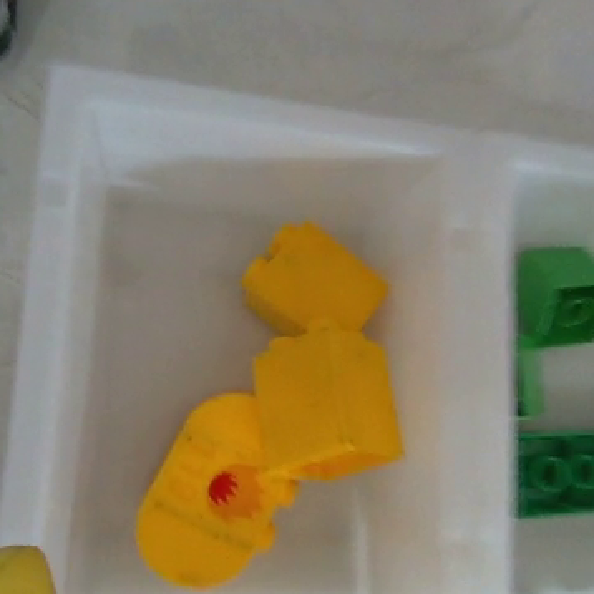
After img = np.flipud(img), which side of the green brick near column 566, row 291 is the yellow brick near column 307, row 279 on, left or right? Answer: Left
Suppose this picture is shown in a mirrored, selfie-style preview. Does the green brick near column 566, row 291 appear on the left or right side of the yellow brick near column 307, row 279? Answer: Left
